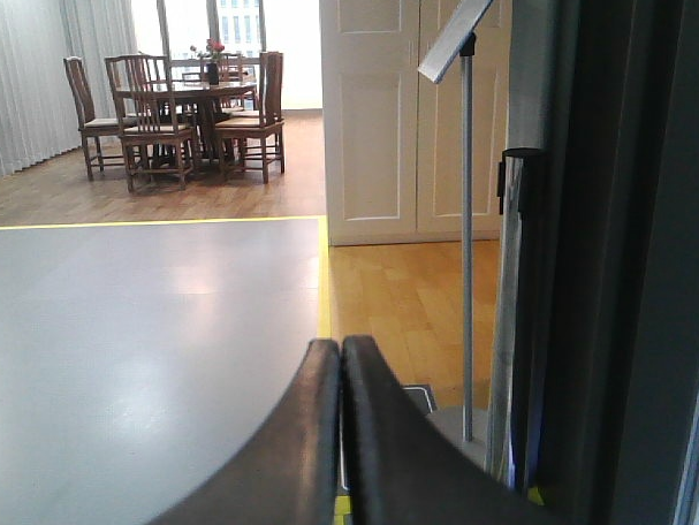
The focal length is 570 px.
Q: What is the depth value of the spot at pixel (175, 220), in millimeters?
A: 3706 millimeters
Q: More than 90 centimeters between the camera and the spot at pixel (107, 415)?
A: yes
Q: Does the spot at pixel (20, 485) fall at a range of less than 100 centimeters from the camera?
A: no
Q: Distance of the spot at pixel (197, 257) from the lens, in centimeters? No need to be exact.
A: 303 centimeters
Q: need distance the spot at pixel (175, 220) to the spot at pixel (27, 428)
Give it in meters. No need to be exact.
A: 2.14 meters
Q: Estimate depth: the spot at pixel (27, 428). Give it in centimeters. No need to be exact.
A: 172 centimeters
